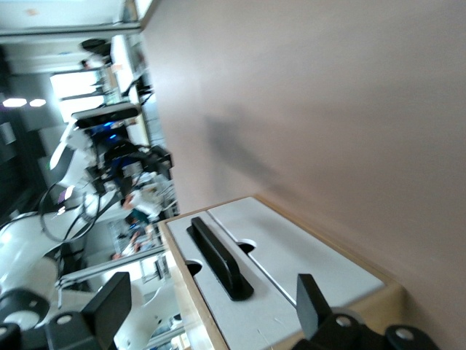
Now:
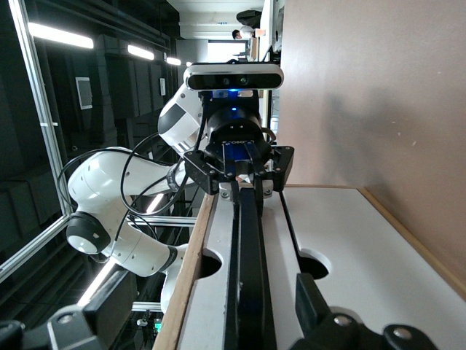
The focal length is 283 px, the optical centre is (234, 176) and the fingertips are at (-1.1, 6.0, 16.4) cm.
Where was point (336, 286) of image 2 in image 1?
[261, 251]
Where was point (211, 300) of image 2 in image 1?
[208, 280]
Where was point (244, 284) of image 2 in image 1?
[226, 260]
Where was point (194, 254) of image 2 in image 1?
[183, 265]
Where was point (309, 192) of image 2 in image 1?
[224, 207]
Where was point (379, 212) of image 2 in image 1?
[269, 207]
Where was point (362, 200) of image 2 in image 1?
[257, 202]
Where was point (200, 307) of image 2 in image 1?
[205, 284]
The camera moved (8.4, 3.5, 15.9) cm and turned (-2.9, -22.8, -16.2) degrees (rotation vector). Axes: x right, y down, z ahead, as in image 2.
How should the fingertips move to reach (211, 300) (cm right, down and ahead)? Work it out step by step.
Match in image 1: (208, 280)
Lens distortion: small
With the camera's turn undone = (208, 280) rotated by (2.9, 22.8, 16.2) degrees = (294, 271)
Parallax in x = 294 − 211 = 83 px
Pixels from centre = 294 − 234 = 60 px
Depth = (focal length × move right − pixels from centre × move ahead) ÷ parallax = (283 × 8.4 − 60 × 15.9) ÷ 83 = (2377.2 − 954) ÷ 83 = 1423.2 ÷ 83 = 17.1 cm
Right of the camera = (x − centre x) × depth ÷ focal length = (211 − 234) × 17.1 ÷ 283 = -1.4 cm
Down from the camera = (y − centre y) × depth ÷ focal length = (300 − 176) × 17.1 ÷ 283 = 7.5 cm
Offset = (right, down, depth) − fingertips = (-1.4, 7.5, 17.1) − (-1.1, 6.0, 16.4) = (-0.3, 1.5, 0.7) cm
Between the fingers? maybe
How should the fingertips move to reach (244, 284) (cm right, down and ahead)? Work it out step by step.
Match in image 1: (226, 260)
Lens distortion: small
With the camera's turn undone = (226, 260) rotated by (2.9, 22.8, 16.2) degrees = (318, 259)
Parallax in x = 318 − 244 = 74 px
Pixels from centre = 318 − 234 = 84 px
Depth = (focal length × move right − pixels from centre × move ahead) ÷ parallax = (283 × 8.4 − 84 × 15.9) ÷ 74 = (2377.2 − 1335.6) ÷ 74 = 1041.6 ÷ 74 = 14.1 cm
Right of the camera = (x − centre x) × depth ÷ focal length = (244 − 234) × 14.1 ÷ 283 = 0.5 cm
Down from the camera = (y − centre y) × depth ÷ focal length = (284 − 176) × 14.1 ÷ 283 = 5.4 cm
Offset = (right, down, depth) − fingertips = (0.5, 5.4, 14.1) − (-1.1, 6.0, 16.4) = (1.6, -0.6, -2.3) cm
Between the fingers? yes
